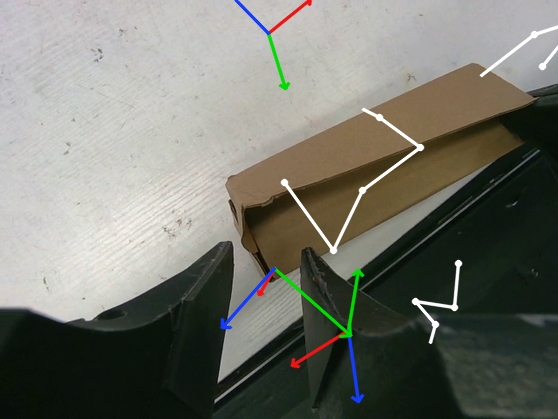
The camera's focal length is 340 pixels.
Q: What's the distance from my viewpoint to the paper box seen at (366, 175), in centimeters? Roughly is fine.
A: 20 cm
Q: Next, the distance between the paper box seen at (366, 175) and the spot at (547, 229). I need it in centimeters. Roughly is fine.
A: 23 cm
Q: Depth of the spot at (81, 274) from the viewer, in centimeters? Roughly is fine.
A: 26 cm
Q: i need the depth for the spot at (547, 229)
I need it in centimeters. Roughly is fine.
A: 31 cm
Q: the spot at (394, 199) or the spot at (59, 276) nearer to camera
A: the spot at (394, 199)
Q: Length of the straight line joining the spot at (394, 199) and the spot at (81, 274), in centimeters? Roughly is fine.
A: 23 cm
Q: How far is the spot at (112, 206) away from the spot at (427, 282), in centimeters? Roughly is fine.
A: 27 cm
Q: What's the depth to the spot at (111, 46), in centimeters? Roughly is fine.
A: 27 cm
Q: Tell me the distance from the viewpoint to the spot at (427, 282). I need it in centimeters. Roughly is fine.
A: 29 cm
